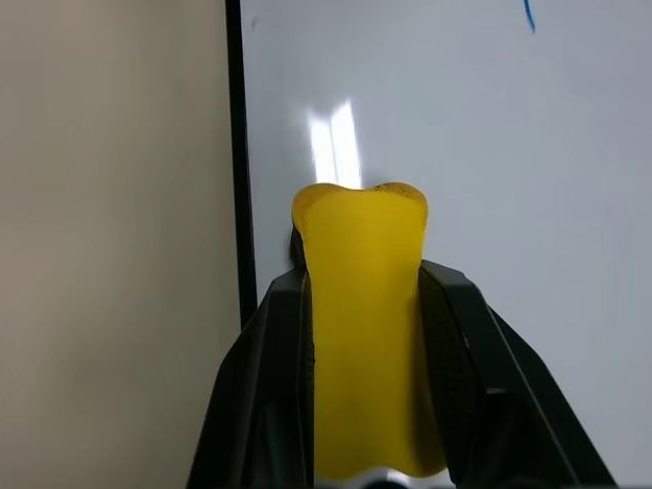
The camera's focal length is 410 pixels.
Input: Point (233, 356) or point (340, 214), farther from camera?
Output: point (340, 214)
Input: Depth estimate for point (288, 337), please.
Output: approx. 2.7in
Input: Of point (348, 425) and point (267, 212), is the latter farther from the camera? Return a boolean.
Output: true
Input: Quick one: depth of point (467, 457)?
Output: approx. 2.7in
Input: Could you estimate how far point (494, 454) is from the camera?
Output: approx. 2.6in
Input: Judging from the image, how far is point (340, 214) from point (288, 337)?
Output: approx. 1.5in
